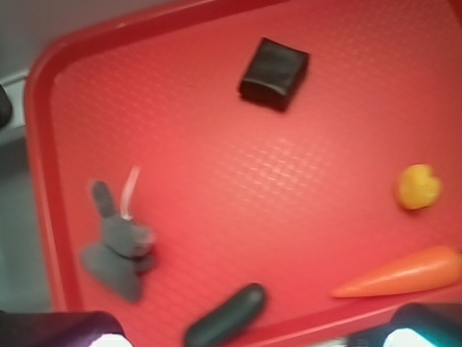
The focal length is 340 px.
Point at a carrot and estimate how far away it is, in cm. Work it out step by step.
Location: (438, 266)
Edges: (412, 254), (422, 290)
Apparent span = √((422 − 412)² + (290 − 254)²) = 37 px
True span ≈ 2.7 cm
Depth = focal length × true span / apparent span = 340 × 2.7 / 37 = 24.8 cm
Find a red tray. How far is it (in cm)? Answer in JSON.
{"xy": [253, 192], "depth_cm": 27.9}
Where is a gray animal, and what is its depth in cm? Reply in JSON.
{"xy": [114, 259], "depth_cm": 25.8}
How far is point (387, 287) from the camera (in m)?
0.250
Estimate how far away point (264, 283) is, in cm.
26.9
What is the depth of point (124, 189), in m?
0.286
